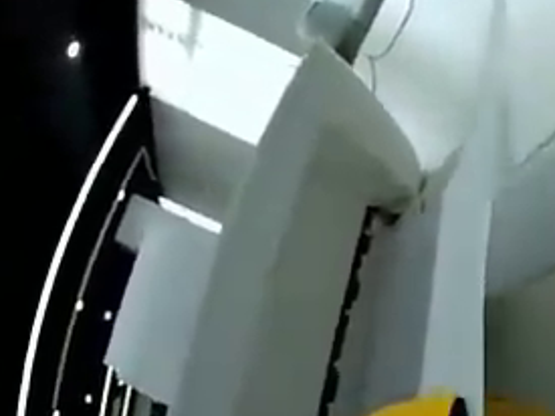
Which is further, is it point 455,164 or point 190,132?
point 190,132

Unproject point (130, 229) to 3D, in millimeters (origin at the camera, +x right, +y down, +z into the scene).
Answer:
(-1995, 271, 5398)

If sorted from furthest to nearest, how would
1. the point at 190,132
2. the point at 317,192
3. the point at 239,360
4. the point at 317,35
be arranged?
the point at 190,132, the point at 317,35, the point at 317,192, the point at 239,360

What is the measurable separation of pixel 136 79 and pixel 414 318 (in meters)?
4.861

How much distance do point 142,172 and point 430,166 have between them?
5878 millimetres

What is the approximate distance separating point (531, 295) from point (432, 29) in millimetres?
524

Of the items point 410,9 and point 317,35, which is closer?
point 410,9

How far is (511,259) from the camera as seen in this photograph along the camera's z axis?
0.141 metres

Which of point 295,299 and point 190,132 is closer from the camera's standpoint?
point 295,299

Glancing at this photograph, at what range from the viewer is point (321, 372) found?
0.316m

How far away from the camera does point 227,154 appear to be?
198.36 inches

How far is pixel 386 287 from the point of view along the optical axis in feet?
1.015

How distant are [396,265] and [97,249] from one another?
5.521 m

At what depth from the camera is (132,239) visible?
536.4 centimetres

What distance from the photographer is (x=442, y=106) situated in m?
0.397

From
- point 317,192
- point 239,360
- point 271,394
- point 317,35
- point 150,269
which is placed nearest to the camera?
point 239,360

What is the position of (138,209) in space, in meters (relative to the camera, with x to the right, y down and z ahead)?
(-1.909, 0.021, 5.505)

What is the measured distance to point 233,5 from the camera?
312.4cm

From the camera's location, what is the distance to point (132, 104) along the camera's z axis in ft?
15.249

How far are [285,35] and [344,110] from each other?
314.9 centimetres

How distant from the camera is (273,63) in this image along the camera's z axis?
11.547 ft

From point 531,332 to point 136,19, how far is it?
4270 mm

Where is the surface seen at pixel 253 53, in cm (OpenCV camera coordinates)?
(-28.0, -128.8, 352.2)
